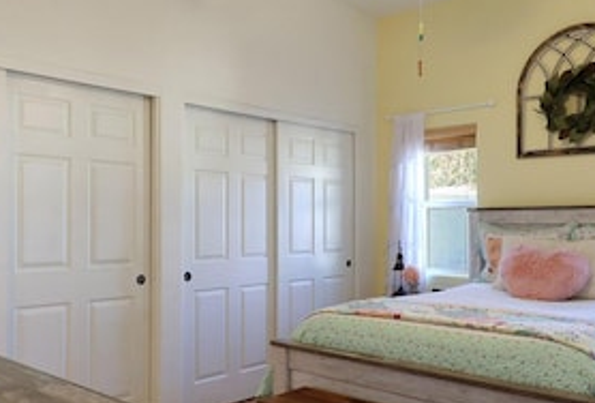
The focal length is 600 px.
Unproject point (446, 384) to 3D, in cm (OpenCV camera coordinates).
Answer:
(55, 67, 214)

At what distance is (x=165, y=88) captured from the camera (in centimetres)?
349

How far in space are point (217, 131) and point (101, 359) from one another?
153 cm

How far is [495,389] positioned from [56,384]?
1.48 m

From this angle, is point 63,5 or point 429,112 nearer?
point 63,5

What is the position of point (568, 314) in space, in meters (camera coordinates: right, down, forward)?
(1.17, 0.49, 2.52)

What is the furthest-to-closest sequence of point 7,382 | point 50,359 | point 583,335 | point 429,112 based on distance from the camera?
point 429,112
point 50,359
point 583,335
point 7,382

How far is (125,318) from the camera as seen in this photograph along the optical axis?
3340 millimetres

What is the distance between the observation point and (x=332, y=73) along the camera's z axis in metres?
4.53

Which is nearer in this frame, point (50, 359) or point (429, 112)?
point (50, 359)

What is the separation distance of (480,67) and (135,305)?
2.84 m

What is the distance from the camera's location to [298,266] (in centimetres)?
427

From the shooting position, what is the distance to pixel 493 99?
4.18 metres

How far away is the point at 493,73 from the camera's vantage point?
13.8ft

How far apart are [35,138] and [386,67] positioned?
2838 mm

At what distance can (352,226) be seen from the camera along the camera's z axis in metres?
4.69

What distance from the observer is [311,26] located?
14.3 ft

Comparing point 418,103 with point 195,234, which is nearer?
point 195,234

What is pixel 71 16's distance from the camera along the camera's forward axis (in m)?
3.11

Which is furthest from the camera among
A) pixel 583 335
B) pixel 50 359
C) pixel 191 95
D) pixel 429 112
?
pixel 429 112

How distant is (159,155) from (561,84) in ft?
8.36

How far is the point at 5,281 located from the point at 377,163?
2946mm

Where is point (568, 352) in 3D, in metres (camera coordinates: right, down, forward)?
(0.90, 0.50, 1.93)
